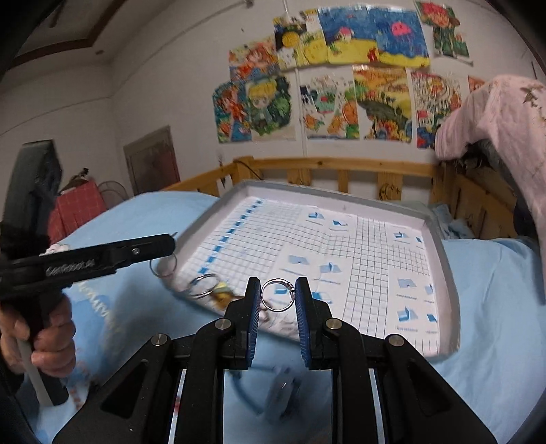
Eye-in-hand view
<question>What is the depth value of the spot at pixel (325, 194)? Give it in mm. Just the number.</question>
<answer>355</answer>
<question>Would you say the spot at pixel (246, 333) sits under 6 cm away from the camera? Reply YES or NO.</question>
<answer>NO</answer>
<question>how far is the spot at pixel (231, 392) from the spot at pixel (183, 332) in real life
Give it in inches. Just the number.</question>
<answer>3.6</answer>
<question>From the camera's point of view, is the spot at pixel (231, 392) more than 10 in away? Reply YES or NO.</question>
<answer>NO</answer>
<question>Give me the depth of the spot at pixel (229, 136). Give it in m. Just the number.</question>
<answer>1.150</answer>
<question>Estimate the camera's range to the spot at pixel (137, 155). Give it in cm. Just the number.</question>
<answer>166.3</answer>
